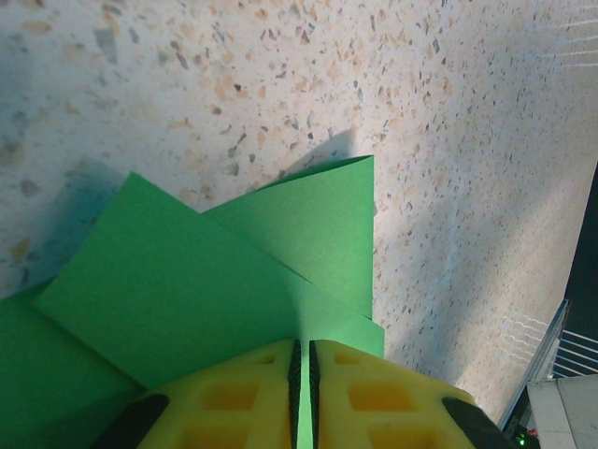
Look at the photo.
quick q: the spot at pixel (520, 379) farther from cam than the spot at pixel (398, 156)? -> yes
Distance of the spot at pixel (541, 123) from the lens? Use millimetres. A rough figure will do. Number only. -> 230
What's the 3D distance the spot at pixel (541, 123) to the spot at pixel (500, 35)? Use millimetres. A rough figure will do. Number only. -> 107
Estimate the camera's range to the spot at pixel (553, 162). Use millimetres. A rough figure will do. Number only. -> 282
In terms of depth, which comes first from the camera: the spot at pixel (342, 40) or the spot at pixel (500, 35)? -> spot at pixel (342, 40)
